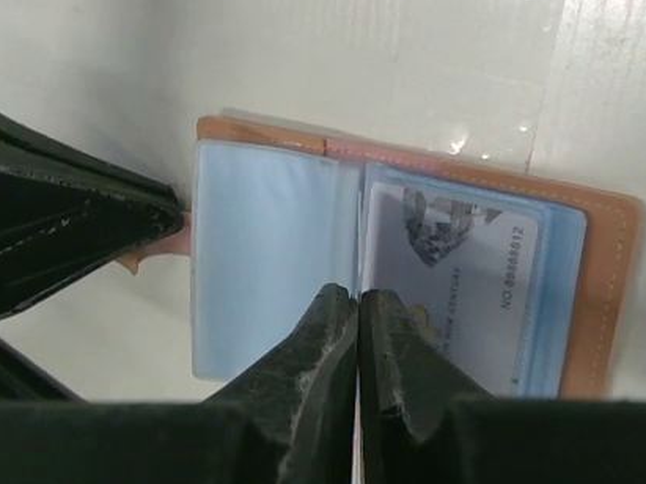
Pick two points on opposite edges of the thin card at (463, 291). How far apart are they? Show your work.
True span ~ 5.4 cm
Endpoints: (365, 266), (527, 307)
Apparent span = sqrt((527 - 365)**2 + (307 - 266)**2) = 167 px
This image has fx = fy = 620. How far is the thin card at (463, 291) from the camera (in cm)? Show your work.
Distance = focal length * true span / apparent span = 620 * 5.4 / 167 = 20.0 cm
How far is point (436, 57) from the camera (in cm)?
18.3
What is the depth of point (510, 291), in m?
0.182
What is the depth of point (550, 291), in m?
0.176
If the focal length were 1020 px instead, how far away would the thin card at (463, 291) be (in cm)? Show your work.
Distance = focal length * true span / apparent span = 1020 * 5.4 / 167 = 33.0 cm
